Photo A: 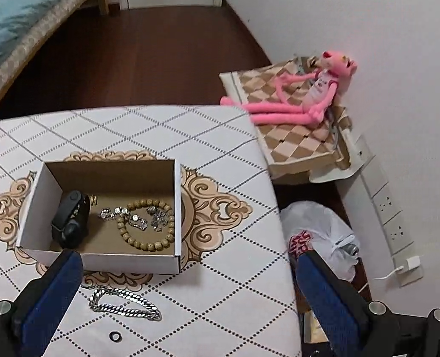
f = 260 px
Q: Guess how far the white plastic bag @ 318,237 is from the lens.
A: approximately 0.653 m
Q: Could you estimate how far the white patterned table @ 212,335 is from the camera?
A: approximately 0.260 m
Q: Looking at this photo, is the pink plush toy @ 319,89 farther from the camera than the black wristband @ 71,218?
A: yep
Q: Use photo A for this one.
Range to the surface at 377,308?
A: approximately 0.069 m
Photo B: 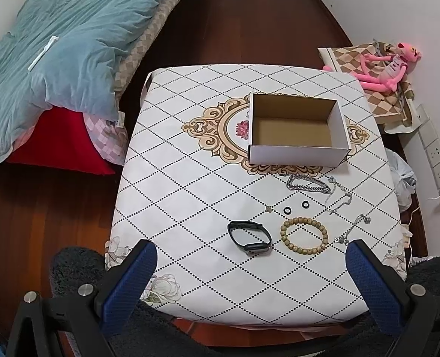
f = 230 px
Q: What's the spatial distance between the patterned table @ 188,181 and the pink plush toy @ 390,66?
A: approximately 0.957 m
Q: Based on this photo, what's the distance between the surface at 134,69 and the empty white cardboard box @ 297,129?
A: approximately 0.568 m
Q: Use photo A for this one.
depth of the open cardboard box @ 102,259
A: approximately 0.237 m
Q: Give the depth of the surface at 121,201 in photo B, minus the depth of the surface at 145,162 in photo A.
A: 0.120 m
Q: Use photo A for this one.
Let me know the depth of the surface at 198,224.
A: approximately 0.340 m
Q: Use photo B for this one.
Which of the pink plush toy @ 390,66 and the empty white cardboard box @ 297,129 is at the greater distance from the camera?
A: the pink plush toy
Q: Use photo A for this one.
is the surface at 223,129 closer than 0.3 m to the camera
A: nope
